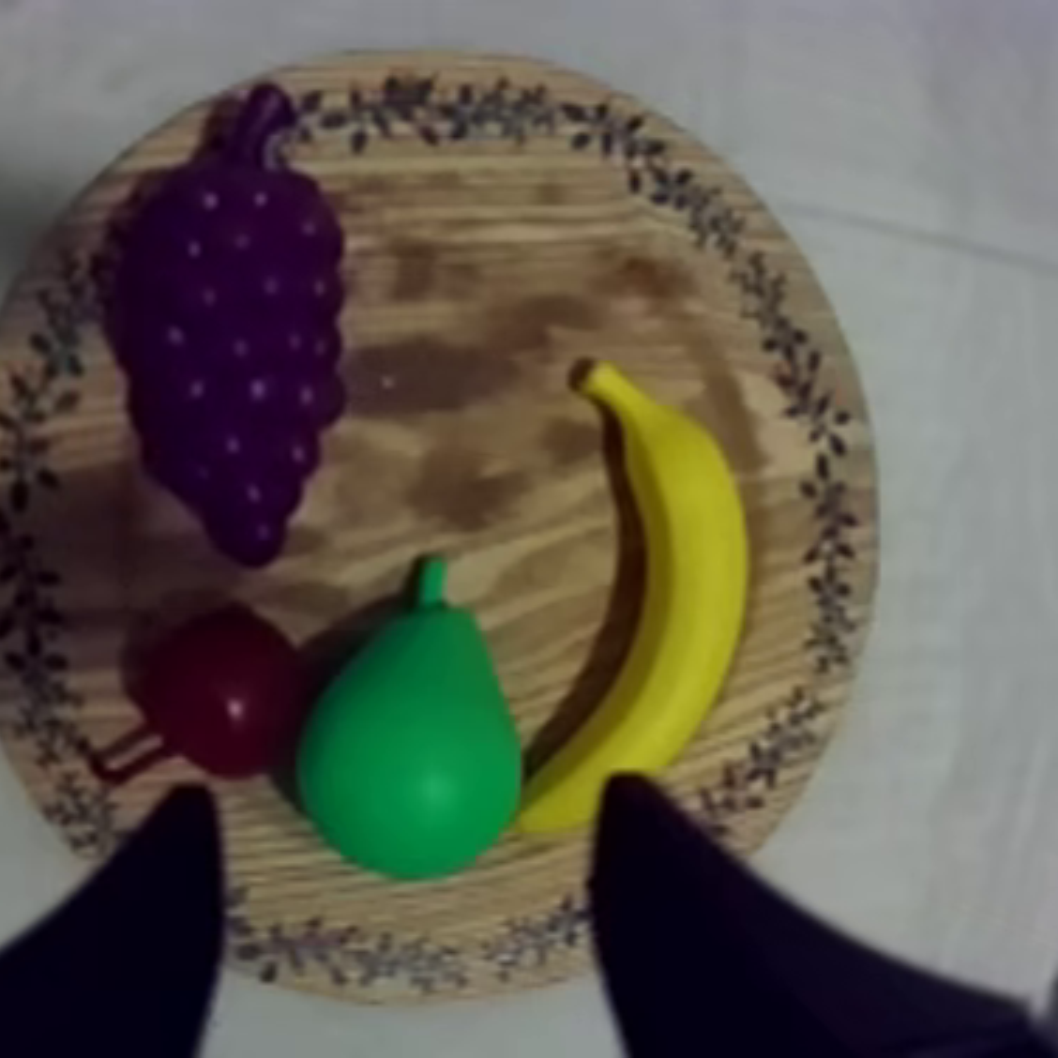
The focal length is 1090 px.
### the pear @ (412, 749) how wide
around 6.7cm

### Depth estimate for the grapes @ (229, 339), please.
around 29.6cm

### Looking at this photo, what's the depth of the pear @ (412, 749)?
around 31.0cm

